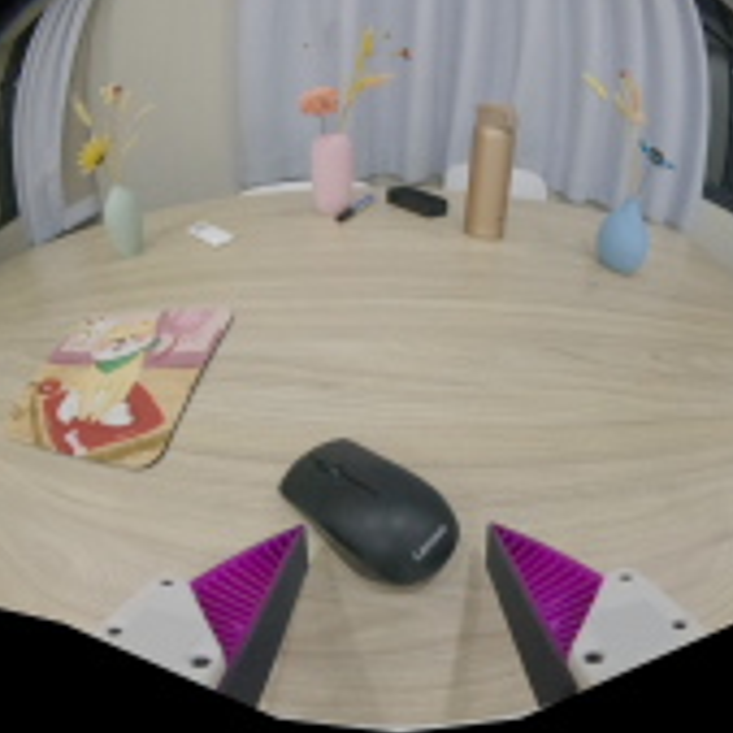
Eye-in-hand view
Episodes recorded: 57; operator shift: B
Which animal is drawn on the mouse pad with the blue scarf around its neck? The scarf on the cartoon animal is green, not blue.
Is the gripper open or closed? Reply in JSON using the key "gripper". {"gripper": "open"}
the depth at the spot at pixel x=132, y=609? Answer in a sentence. The depth is 73 mm.
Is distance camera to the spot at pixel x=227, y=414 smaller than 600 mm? yes
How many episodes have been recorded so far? So far, 57 episodes have been recorded.
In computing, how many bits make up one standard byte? One standard byte is made up of eight bits.
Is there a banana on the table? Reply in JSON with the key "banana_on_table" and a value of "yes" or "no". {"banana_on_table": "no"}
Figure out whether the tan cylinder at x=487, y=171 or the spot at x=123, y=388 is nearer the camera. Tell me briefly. Closer: the spot at x=123, y=388
